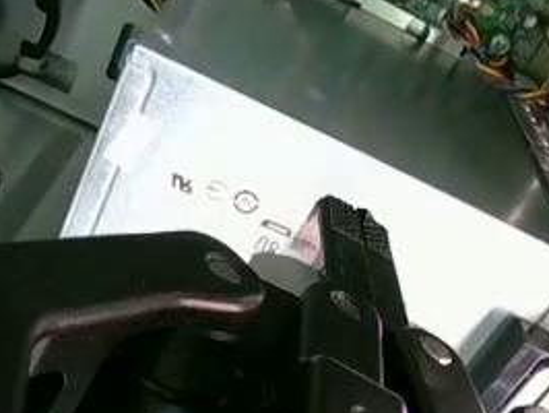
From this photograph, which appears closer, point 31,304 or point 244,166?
point 31,304

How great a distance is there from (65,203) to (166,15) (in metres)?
0.11

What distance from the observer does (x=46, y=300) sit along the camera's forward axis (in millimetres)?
90

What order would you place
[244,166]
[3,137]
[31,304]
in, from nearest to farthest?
1. [31,304]
2. [244,166]
3. [3,137]

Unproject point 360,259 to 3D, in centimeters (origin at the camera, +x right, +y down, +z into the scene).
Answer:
(1.5, 1.0, 14.6)

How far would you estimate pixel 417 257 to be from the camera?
217 millimetres

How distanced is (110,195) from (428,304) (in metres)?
0.09

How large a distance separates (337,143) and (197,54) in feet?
0.14

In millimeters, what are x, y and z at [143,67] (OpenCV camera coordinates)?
(-31, -33, 200)

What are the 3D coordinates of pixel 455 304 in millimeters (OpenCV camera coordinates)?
(50, 27, 222)

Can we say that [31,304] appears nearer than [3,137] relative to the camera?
Yes

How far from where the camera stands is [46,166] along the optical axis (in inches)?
12.77

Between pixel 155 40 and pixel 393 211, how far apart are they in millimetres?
73

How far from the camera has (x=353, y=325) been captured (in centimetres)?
11.8

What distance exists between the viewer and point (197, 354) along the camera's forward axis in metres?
0.11

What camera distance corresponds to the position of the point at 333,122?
0.701 feet

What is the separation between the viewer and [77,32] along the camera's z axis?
35.4 cm

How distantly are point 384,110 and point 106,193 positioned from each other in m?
0.08

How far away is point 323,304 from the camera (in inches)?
4.68

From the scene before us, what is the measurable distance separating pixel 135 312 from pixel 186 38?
0.431ft

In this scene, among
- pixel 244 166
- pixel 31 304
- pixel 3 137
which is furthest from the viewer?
pixel 3 137

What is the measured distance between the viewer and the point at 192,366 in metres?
0.11
